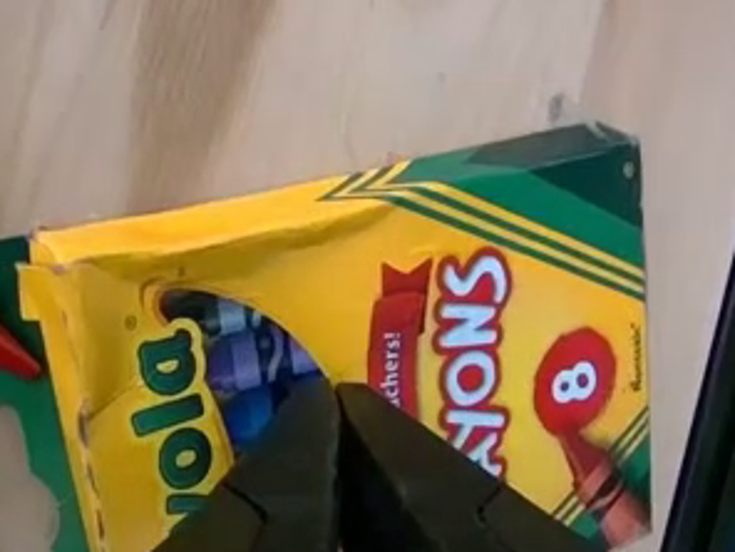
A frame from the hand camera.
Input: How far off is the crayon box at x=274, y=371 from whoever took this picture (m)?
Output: About 0.107 m.
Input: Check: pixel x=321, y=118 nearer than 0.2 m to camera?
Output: Yep.
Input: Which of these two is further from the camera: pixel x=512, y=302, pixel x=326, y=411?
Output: Pixel x=512, y=302.
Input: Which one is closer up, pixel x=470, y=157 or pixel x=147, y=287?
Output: Pixel x=147, y=287.
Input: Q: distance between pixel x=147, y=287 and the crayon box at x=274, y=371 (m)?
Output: About 0.021 m.
